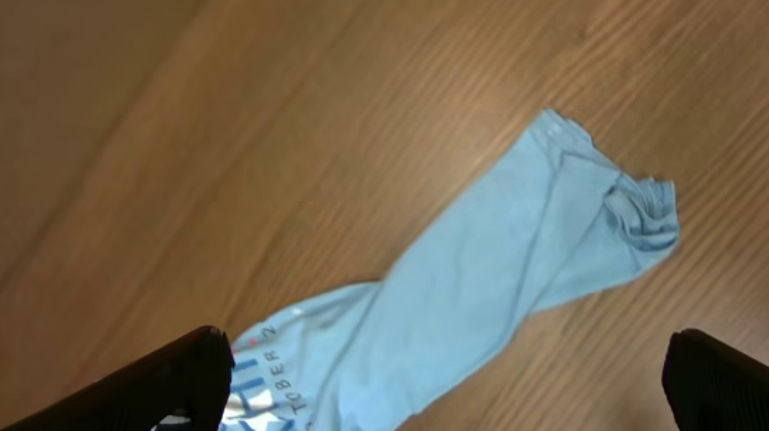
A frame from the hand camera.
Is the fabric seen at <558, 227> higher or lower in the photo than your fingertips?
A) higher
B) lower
A
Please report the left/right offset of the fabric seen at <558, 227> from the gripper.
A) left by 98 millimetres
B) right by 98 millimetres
B
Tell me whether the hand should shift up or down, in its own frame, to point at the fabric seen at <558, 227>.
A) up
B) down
B
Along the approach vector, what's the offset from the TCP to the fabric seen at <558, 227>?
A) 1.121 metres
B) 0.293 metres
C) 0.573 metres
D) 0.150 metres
B
